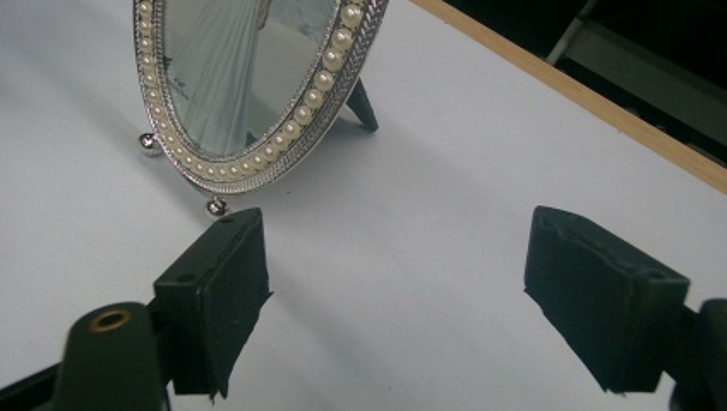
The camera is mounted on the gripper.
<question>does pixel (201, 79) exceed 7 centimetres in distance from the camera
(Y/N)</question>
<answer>Y</answer>
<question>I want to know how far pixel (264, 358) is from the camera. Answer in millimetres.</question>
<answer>approximately 152 millimetres</answer>
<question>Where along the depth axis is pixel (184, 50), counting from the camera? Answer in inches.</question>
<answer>approximately 6.8 inches</answer>
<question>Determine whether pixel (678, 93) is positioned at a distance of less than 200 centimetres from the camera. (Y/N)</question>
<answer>Y</answer>
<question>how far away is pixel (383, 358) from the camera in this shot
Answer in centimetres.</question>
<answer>approximately 16.5 centimetres</answer>
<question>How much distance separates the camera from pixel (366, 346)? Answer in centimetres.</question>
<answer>approximately 16.7 centimetres</answer>
